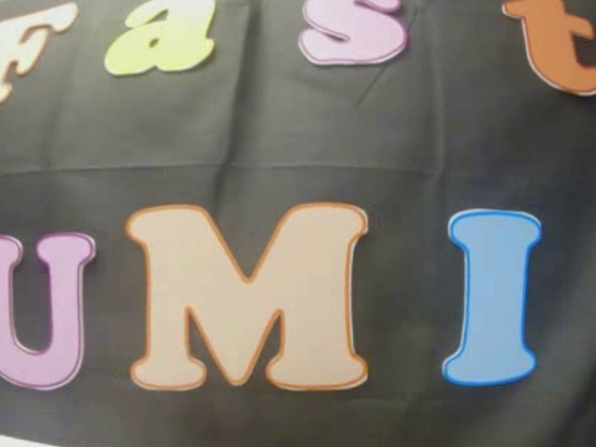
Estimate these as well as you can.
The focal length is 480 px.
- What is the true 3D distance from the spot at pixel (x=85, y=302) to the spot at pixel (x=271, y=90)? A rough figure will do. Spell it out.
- fifty-one centimetres
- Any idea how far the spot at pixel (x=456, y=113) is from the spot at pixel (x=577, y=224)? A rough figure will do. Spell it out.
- twenty-nine centimetres
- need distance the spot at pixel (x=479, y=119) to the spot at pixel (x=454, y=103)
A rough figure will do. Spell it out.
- five centimetres
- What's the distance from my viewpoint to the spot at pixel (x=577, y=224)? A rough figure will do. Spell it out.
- sixty-eight centimetres
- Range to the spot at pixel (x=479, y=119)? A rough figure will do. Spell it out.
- seventy-two centimetres
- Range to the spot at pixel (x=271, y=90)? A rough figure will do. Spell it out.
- seventy-seven centimetres
